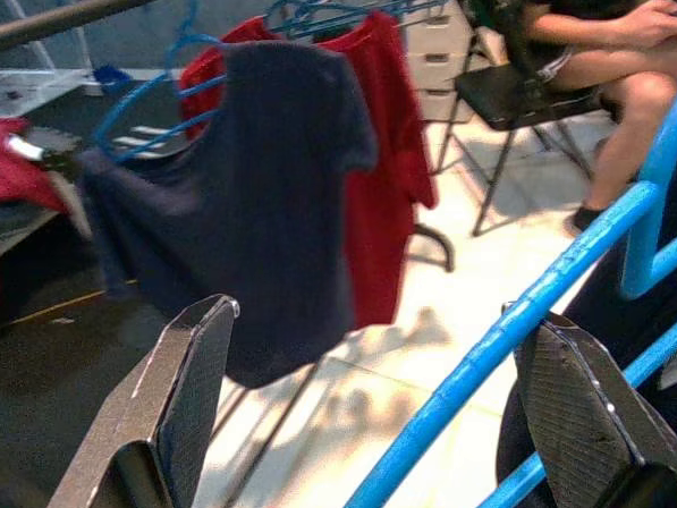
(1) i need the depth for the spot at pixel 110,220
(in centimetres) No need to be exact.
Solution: around 51 centimetres
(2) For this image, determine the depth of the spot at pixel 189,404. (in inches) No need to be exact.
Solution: around 3 inches
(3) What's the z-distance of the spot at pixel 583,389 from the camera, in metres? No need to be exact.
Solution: around 0.08 metres
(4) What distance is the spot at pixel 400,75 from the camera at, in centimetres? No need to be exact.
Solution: around 66 centimetres
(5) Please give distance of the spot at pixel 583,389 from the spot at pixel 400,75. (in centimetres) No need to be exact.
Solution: around 64 centimetres
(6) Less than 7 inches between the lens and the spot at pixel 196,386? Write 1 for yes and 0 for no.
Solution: 1
